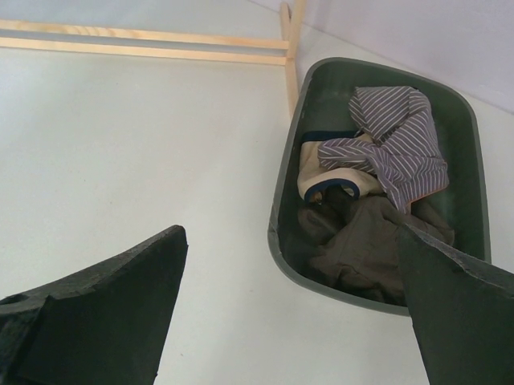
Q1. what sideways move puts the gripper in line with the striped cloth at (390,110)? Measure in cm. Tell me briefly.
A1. 12.5 cm right, roughly.

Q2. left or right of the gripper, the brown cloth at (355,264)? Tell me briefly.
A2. Hmm, right.

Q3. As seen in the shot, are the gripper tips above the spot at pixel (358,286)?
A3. Yes.

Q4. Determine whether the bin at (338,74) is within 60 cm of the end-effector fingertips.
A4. Yes

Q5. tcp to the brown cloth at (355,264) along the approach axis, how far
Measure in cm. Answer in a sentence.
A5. That'd be 9.4 cm.

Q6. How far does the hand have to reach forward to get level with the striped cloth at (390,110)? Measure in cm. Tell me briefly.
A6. 28.1 cm.

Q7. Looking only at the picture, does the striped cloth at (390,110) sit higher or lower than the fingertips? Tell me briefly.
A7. In the picture, the striped cloth at (390,110) appears higher than the fingertips.

